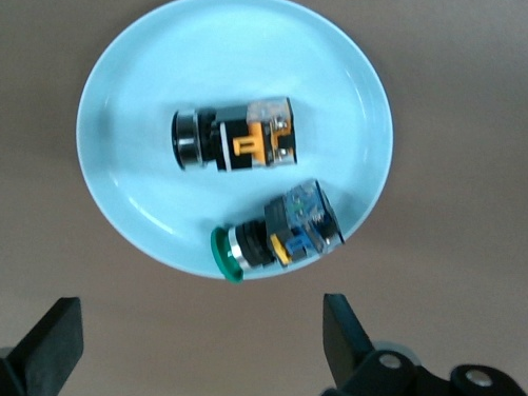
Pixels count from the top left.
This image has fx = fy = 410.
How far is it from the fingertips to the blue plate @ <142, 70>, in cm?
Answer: 14.0
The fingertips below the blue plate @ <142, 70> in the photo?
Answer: yep
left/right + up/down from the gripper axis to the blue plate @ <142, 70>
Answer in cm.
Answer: 4.2 to the left, then 10.2 up
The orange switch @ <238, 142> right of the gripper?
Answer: yep
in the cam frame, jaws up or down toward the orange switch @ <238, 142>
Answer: up
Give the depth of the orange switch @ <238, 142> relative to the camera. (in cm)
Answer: 21.9
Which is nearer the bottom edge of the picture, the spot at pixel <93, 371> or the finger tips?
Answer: the spot at pixel <93, 371>
